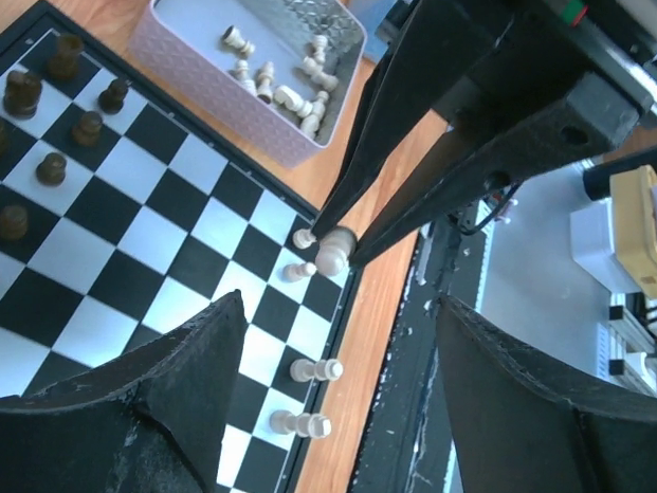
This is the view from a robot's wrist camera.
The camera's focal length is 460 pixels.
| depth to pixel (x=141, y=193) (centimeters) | 31.8 |
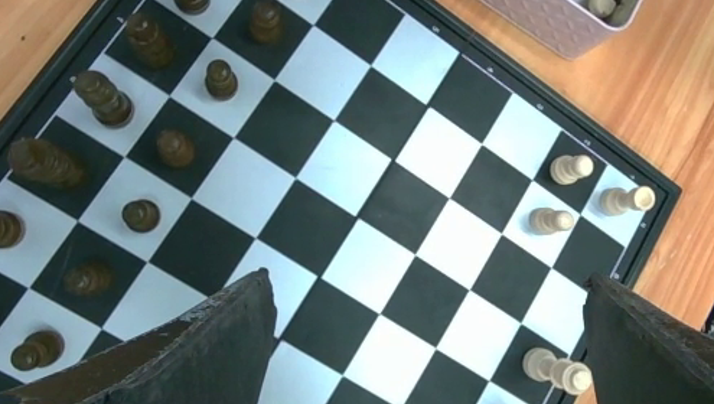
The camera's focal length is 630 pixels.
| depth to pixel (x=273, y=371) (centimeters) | 30.9 |
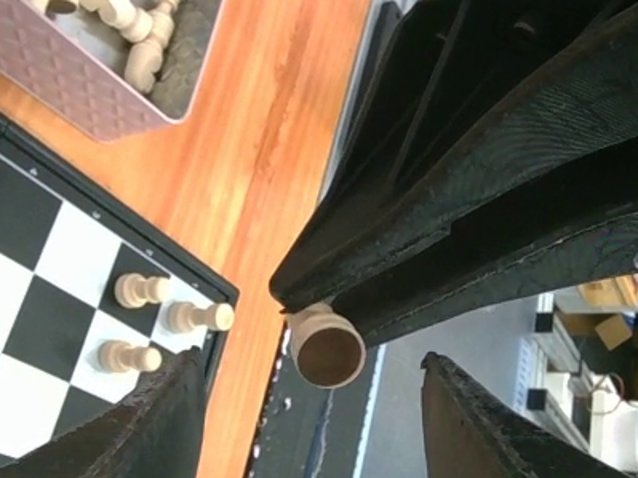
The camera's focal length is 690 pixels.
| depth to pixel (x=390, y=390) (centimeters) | 57.6 |
